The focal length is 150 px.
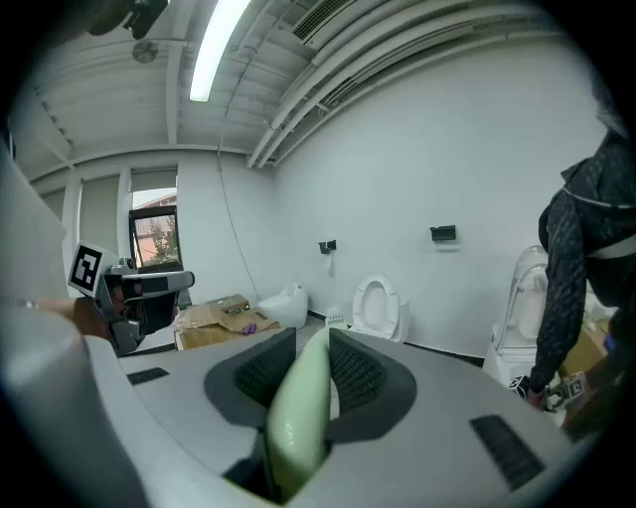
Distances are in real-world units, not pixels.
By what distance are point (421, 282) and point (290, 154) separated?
2380 mm

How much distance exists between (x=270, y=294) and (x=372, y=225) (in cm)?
186.0

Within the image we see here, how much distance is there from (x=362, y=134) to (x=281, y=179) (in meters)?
1.507

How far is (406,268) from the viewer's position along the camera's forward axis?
112.8 cm

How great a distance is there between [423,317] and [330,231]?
126.9cm

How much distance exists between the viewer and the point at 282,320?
1788mm

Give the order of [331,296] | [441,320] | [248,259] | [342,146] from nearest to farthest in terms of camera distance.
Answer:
1. [441,320]
2. [342,146]
3. [331,296]
4. [248,259]

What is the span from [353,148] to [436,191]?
903mm

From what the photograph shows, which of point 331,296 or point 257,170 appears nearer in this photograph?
point 331,296

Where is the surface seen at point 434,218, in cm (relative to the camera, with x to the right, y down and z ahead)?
(88.2, -28.2, 91.2)

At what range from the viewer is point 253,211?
88.48 inches

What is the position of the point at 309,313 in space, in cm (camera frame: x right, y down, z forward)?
(-7.8, 88.0, 226.8)

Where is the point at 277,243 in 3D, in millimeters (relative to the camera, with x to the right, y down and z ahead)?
(-620, -227, 2481)

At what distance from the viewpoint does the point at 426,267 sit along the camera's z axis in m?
1.006

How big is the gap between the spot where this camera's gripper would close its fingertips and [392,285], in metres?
1.000

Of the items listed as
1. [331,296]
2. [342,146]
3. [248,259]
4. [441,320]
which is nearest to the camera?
[441,320]

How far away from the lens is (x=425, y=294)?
1.027 m

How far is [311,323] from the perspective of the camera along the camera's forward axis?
6.616ft

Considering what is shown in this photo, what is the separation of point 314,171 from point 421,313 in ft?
6.292

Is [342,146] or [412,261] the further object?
[342,146]

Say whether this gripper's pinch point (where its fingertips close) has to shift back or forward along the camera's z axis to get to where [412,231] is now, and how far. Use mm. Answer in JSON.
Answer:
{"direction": "forward", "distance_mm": 945}

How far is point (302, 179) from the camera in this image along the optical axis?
6.308ft

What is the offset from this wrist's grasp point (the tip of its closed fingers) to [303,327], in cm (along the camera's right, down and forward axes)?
(-14.3, 92.3, 184.0)

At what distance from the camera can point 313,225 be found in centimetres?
190.6

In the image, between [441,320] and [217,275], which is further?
[217,275]

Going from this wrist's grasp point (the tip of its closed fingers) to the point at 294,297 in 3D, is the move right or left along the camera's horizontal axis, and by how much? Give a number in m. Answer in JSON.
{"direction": "left", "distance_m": 0.243}

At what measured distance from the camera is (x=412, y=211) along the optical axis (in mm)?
1025
